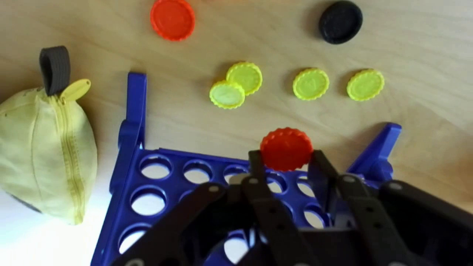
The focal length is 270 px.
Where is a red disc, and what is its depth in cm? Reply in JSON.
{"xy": [286, 149], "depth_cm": 16.6}
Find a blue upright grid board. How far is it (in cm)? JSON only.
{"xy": [127, 158], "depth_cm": 22.7}
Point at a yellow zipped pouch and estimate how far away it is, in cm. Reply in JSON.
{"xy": [47, 155], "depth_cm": 24.8}
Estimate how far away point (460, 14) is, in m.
0.21
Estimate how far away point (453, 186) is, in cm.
38.7
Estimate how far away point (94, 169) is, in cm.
29.9
